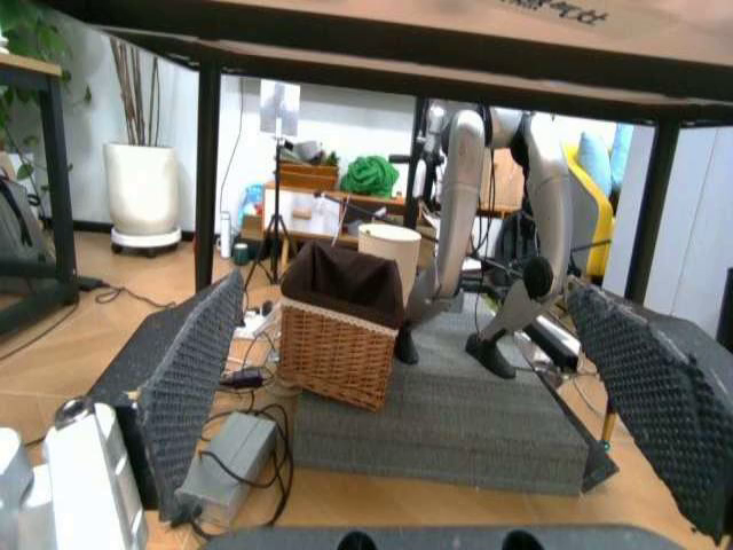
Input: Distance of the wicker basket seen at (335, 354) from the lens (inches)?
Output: Approximately 37.8 in.
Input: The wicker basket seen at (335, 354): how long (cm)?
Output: About 29.1 cm.
